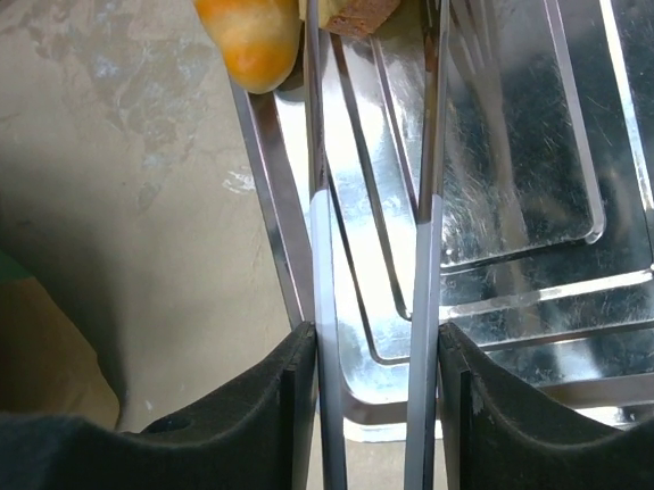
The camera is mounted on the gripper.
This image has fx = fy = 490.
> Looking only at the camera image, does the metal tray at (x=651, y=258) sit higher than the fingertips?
Yep.
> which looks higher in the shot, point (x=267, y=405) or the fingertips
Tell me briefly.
The fingertips are higher in the shot.
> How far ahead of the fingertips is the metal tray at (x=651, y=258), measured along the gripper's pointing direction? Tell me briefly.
63 millimetres in the pointing direction.
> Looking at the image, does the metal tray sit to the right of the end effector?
yep
